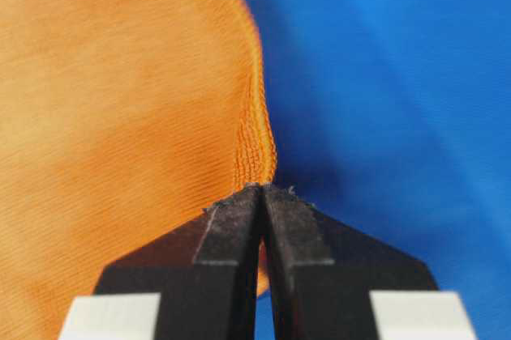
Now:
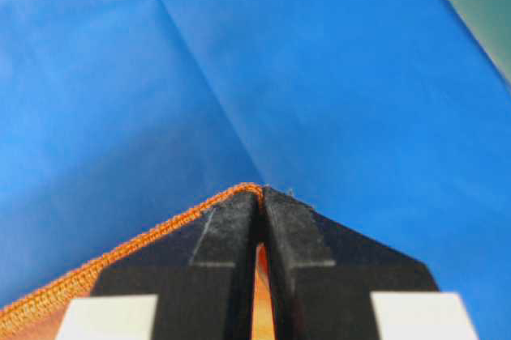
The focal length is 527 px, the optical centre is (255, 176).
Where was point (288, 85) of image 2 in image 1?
out of view
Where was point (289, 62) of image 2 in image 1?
out of view
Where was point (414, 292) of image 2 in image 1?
on the gripper
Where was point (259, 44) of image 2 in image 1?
out of view
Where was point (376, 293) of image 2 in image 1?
on the gripper
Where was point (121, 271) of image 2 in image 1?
on the gripper
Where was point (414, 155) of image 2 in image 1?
out of view
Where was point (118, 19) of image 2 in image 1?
out of view
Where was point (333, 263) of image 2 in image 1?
on the gripper
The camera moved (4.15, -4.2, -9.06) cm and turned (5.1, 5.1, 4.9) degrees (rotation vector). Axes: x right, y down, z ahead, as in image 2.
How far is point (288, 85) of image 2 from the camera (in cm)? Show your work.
In image 1: out of view, so can't triangulate
Depth by eye: about 32.8 cm
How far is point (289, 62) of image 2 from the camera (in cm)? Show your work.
In image 1: out of view, so can't triangulate
Depth by eye: about 33.3 cm
